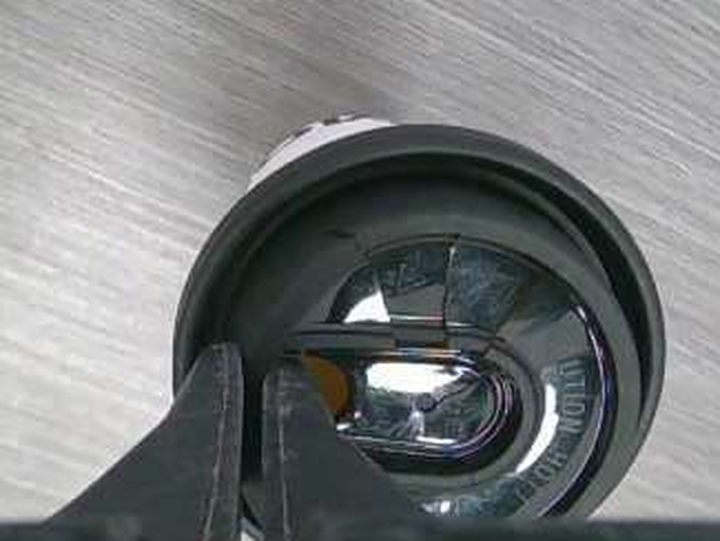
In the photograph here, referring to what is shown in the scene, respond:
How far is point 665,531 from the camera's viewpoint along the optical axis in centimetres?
3.6

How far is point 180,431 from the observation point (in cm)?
10.3

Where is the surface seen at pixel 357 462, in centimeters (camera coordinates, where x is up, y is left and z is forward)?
(-2.1, 0.0, 9.5)

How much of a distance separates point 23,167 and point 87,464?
113mm

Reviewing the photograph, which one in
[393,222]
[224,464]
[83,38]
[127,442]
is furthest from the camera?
[127,442]

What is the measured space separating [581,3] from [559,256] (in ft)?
0.624

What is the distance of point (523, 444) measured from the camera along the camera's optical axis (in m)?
0.151

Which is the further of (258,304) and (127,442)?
(127,442)

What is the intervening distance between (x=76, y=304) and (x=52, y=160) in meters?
0.051

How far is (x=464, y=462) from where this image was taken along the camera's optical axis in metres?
0.151

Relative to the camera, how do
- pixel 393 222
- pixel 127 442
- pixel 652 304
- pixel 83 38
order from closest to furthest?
pixel 393 222 < pixel 652 304 < pixel 83 38 < pixel 127 442

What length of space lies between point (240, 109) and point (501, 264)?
0.545ft

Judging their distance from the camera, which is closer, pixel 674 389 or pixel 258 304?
pixel 258 304

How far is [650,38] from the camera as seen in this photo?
1.026 feet

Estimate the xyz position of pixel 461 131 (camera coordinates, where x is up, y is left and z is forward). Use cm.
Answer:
(2.3, -1.6, 14.6)

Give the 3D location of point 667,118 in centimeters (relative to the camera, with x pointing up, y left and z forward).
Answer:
(5.5, -11.0, 32.4)

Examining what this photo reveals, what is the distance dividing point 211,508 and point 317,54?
228mm

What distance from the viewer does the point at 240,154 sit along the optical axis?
0.292 meters

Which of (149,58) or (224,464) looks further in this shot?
(149,58)

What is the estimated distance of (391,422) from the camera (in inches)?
5.88

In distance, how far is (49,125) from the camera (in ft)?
0.902

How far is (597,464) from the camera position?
6.04 inches

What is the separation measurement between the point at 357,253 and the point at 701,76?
0.232 meters
